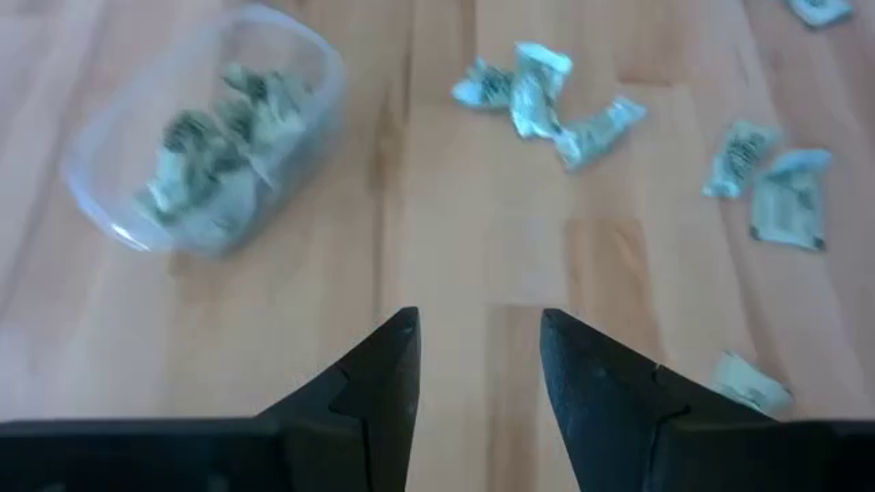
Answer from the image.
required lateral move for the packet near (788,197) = Right
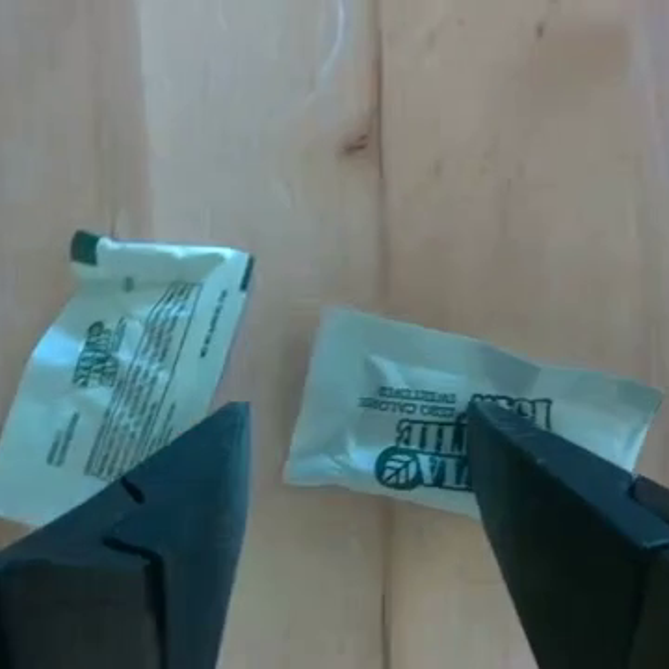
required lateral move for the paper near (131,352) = Left
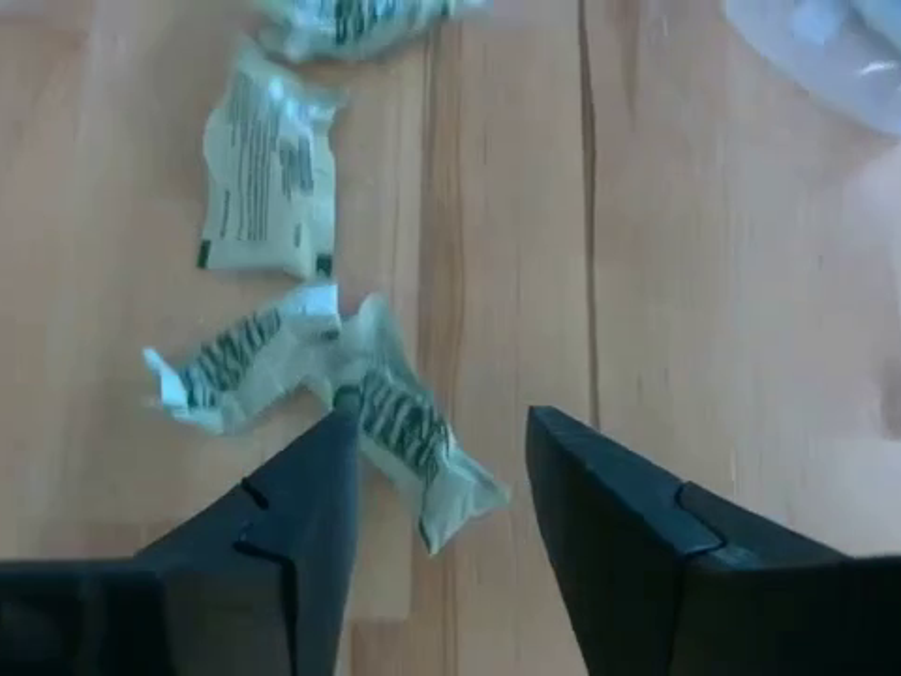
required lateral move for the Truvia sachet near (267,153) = Left
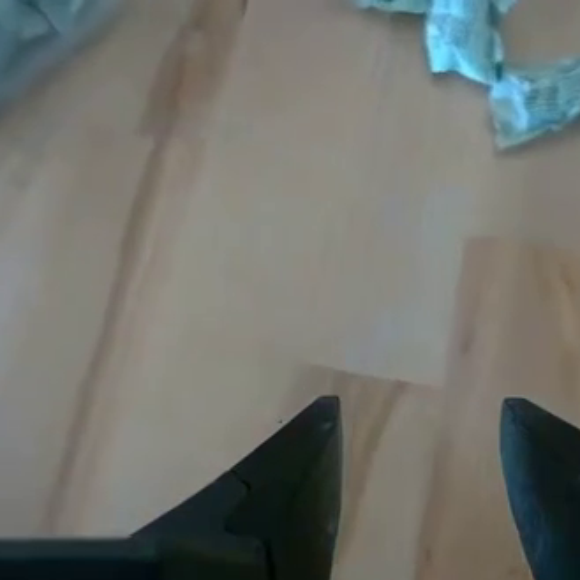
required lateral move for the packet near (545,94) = Right
